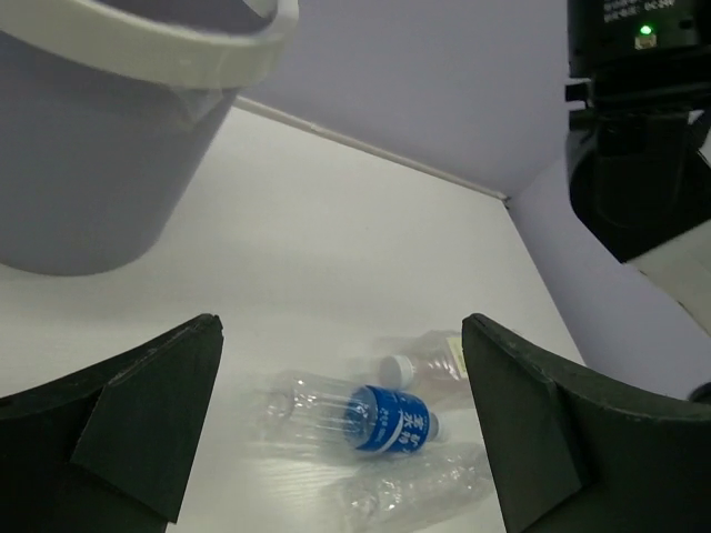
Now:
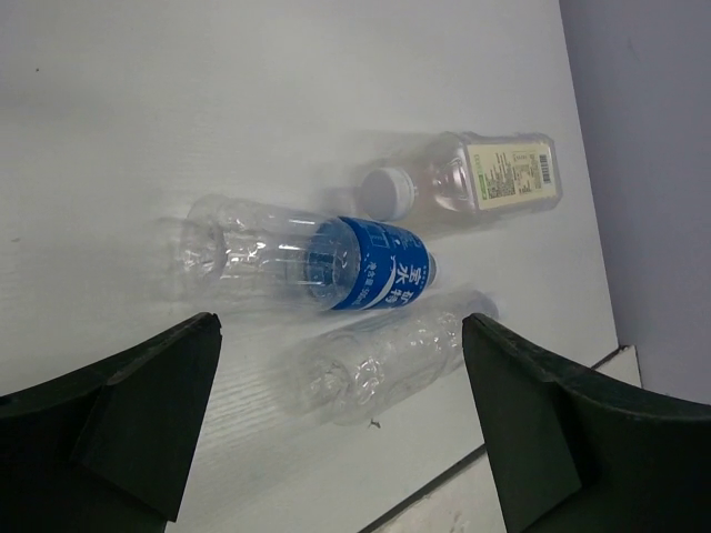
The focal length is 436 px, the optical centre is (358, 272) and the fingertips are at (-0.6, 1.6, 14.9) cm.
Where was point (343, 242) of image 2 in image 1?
[366, 399]
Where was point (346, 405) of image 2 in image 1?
[376, 521]
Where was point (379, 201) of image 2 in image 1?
[391, 377]
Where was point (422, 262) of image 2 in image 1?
[423, 413]
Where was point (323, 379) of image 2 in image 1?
[359, 502]
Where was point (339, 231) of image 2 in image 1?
[363, 392]
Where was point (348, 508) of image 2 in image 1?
out of view
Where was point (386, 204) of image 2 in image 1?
[395, 378]
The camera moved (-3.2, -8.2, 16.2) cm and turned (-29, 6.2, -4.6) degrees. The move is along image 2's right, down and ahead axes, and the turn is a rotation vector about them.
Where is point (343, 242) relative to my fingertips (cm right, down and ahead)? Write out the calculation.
Same point in image 1: (366, 399)
Lens distortion: small
Corrected for the turn = (366, 399) rotated by (29, -6.2, 4.6) degrees = (317, 172)
Parallax in y = 172 − 242 = -70 px
Pixels from centre = 172 − 272 = -100 px
Depth = (focal length × move down − pixels from centre × move ahead) / parallax = (436 × (-8.2) − (-100) × 16.2) / (-70) = (-3575.2 − (-1620)) / (-70) = -1955.2 / (-70) = 27.9 cm
Right of the camera = (x − centre x) × depth / focal length = (343 − 358) × 27.9 / 436 = -1.0 cm
Down from the camera = (y − centre y) × depth / focal length = (242 − 272) × 27.9 / 436 = -1.9 cm
From the fingertips = (right, down, depth) − fingertips = (-1.0, -1.9, 27.9) − (-0.6, 1.6, 14.9) = (-0.4, -3.5, 13.0) cm
Between the fingers? no
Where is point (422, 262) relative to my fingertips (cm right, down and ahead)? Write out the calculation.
Same point in image 1: (423, 413)
Lens distortion: small
Corrected for the turn = (423, 413) rotated by (29, -6.2, 4.6) degrees = (371, 189)
Parallax in y = 189 − 262 = -73 px
Pixels from centre = 189 − 272 = -83 px
Depth = (focal length × move down − pixels from centre × move ahead) / parallax = (436 × (-8.2) − (-83) × 16.2) / (-73) = (-3575.2 − (-1344.6)) / (-73) = -2230.6 / (-73) = 30.6 cm
Right of the camera = (x − centre x) × depth / focal length = (422 − 358) × 30.6 / 436 = 4.5 cm
Down from the camera = (y − centre y) × depth / focal length = (262 − 272) × 30.6 / 436 = -0.7 cm
From the fingertips = (right, down, depth) − fingertips = (4.5, -0.7, 30.6) − (-0.6, 1.6, 14.9) = (5.1, -2.3, 15.7) cm
Between the fingers? no
